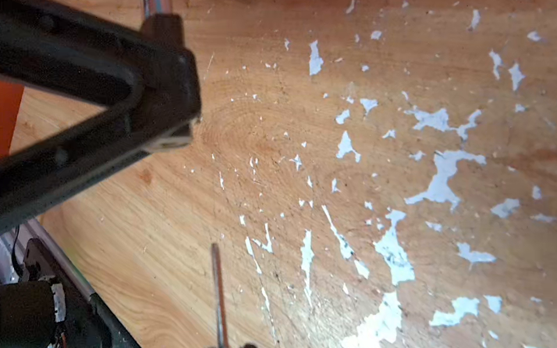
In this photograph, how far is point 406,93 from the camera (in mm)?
202

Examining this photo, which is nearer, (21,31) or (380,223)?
(21,31)

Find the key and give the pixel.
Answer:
(219, 300)

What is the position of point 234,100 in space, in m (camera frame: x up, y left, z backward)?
(0.049, 0.032, -0.272)

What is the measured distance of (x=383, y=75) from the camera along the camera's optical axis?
20.9 centimetres

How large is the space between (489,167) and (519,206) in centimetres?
1.8

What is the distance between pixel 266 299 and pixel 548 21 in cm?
18.8

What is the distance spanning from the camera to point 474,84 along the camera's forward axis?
0.606 ft

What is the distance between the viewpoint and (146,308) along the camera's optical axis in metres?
0.309

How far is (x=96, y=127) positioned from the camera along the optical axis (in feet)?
0.251

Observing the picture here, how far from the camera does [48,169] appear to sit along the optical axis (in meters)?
0.071

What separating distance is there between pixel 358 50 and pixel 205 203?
14.2cm

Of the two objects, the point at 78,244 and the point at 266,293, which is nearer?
the point at 266,293

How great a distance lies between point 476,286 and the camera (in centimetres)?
18.0

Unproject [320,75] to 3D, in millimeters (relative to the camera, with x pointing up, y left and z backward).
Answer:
(55, -23, -231)

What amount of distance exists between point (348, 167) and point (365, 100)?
0.035 metres

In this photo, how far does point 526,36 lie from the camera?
6.86 inches
